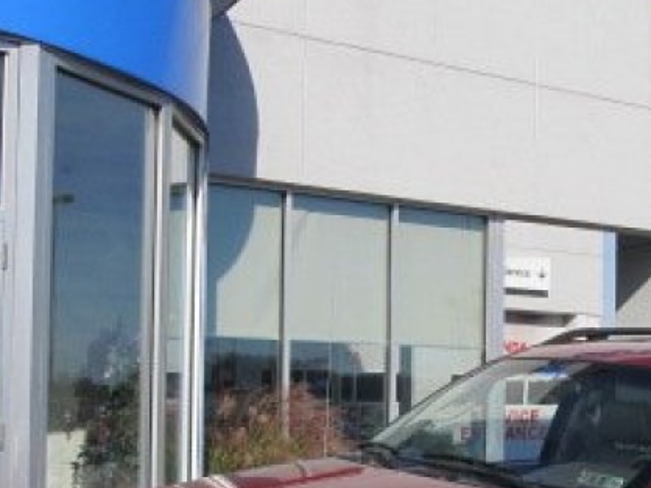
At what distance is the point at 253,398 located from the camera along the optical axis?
11202 mm

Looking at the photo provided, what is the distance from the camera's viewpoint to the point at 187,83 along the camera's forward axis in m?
8.55

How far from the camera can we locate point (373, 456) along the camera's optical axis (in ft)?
17.4

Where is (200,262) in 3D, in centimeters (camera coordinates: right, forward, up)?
(-87, 938, -14)

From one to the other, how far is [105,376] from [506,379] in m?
3.29

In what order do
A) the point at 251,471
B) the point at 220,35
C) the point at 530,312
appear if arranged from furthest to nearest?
the point at 530,312 → the point at 220,35 → the point at 251,471

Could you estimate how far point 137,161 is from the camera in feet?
27.1

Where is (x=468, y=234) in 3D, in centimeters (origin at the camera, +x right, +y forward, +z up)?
(139, 1286, 9)

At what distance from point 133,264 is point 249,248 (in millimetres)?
3268

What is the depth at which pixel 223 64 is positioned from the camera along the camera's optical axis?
36.8ft

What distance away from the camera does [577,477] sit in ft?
15.0

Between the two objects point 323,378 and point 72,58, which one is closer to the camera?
point 72,58

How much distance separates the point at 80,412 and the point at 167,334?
2.52 ft

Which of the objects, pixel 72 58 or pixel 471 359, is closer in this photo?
pixel 72 58

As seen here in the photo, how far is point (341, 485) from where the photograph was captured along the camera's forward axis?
4706mm

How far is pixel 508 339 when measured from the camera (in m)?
37.0

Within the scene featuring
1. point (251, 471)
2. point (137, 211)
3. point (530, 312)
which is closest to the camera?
point (251, 471)

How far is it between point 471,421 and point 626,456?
35.0 inches

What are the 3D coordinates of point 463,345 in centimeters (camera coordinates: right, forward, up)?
(133, 1266, -97)

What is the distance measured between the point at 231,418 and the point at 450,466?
6247 millimetres

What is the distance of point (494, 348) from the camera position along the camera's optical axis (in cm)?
1275

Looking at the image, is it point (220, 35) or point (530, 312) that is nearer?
point (220, 35)

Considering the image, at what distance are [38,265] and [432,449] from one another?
112 inches
